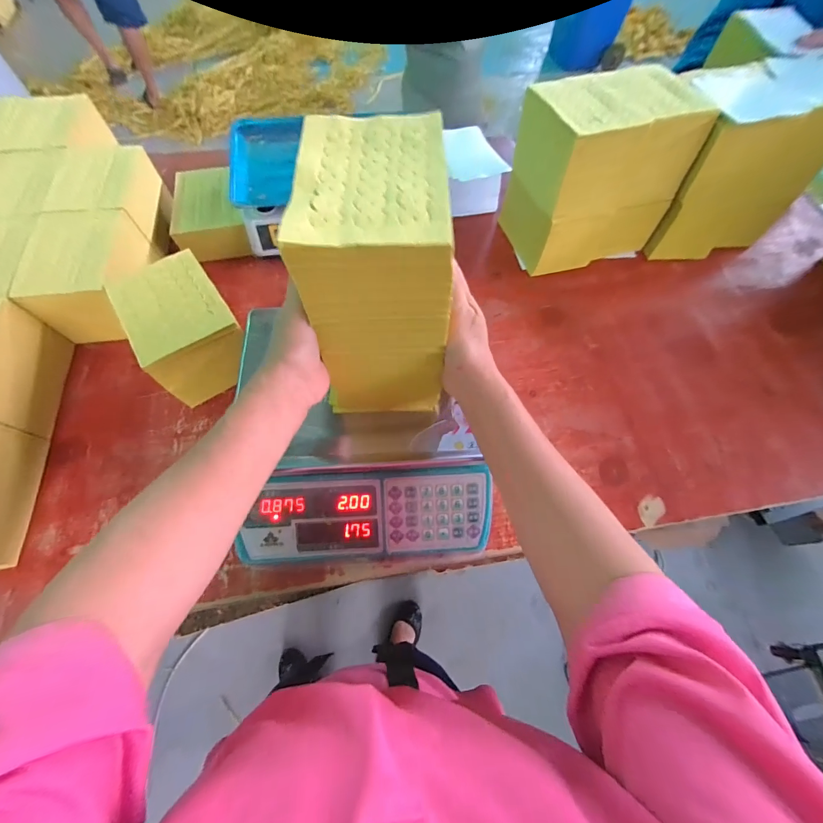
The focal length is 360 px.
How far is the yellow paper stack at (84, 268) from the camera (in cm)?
55.6
